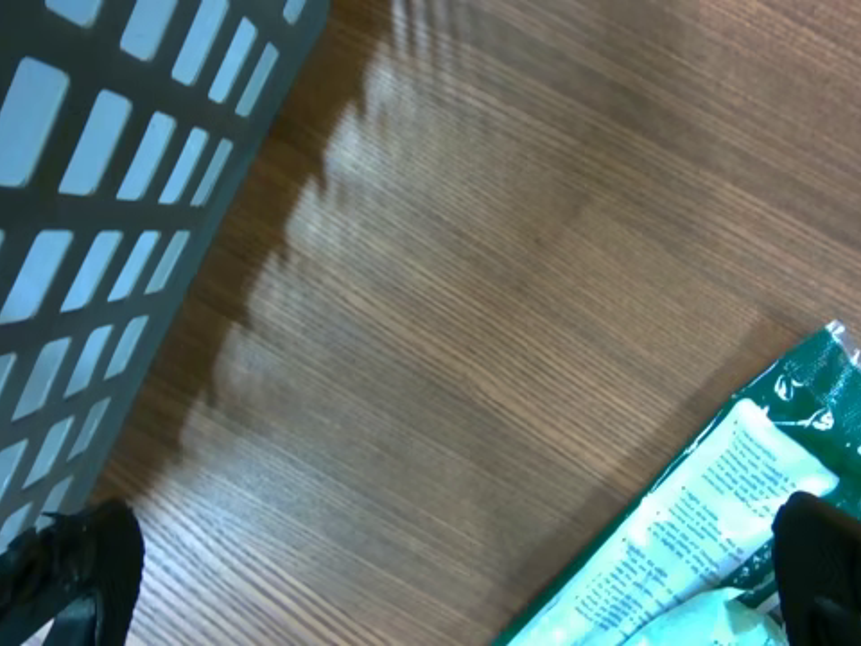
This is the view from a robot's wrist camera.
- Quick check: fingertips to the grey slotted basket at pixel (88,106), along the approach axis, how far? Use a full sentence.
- Measured along the approach axis, the fingertips are short of the grey slotted basket at pixel (88,106) by 7.8 cm.
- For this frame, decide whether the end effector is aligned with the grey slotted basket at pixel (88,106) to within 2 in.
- No.
